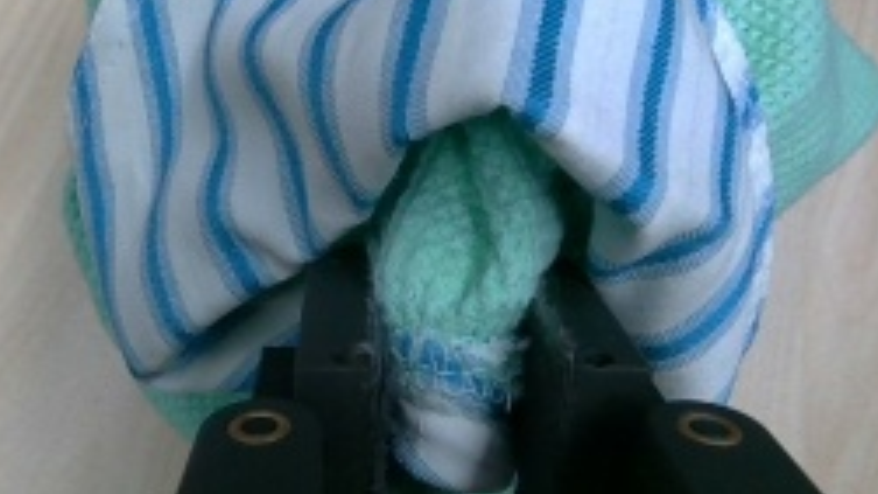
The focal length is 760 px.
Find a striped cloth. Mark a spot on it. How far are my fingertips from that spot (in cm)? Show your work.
Where the fingertips would meet: pixel (435, 309), depth ≈ 11.4 cm
Striped cloth: pixel (400, 64), depth ≈ 7.5 cm
Ahead = object depth − fingertip depth = 7.5 − 11.4 = -3.9 cm
Right of the fingertips ≈ -0.7 cm
Down from the fingertips ≈ -2.7 cm
Distance = √(ahead² + right² + down²) = √((-3.9)² + (-0.7)² + (-2.7)²) = 4.8 cm
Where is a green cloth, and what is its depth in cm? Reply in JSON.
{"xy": [470, 236], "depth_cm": 8.9}
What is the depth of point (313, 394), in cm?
7.5
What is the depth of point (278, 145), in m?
0.09
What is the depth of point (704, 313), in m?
0.09
